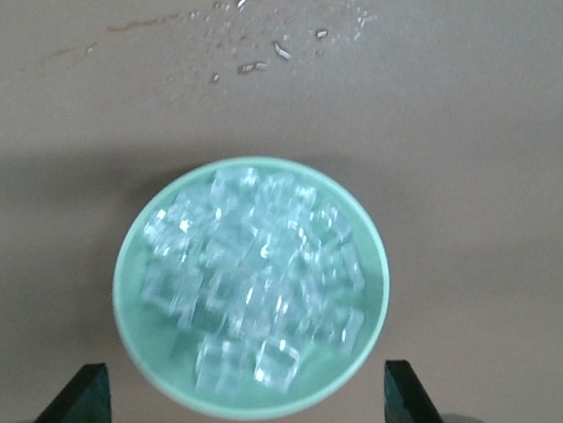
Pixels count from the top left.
Let me know the depth of the spot at pixel (x=293, y=63). A rough figure will do.
Answer: About 26 cm from the camera.
What distance separates the spot at pixel (x=491, y=204) from the camera? A rough figure will do.
Answer: It's about 29 cm away.
Tell me which of the spot at pixel (x=79, y=293) and the spot at pixel (x=368, y=240) sits nearer to the lens.
Answer: The spot at pixel (x=368, y=240), it seems.
